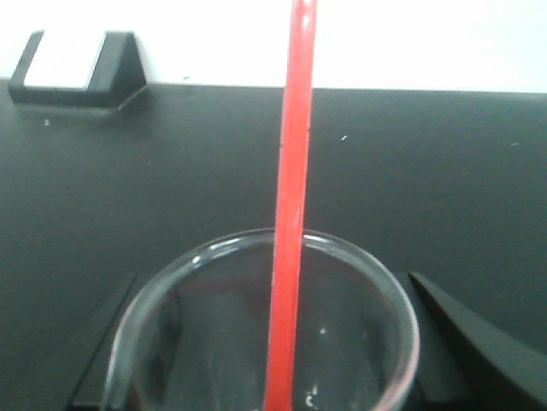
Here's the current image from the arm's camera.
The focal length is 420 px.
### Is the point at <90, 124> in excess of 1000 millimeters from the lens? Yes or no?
no

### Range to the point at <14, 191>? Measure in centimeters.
39 centimeters

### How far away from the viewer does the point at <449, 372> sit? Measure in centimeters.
8 centimeters

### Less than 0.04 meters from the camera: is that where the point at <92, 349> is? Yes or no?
no

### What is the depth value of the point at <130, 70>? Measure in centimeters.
55 centimeters

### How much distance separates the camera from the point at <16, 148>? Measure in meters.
0.46 meters

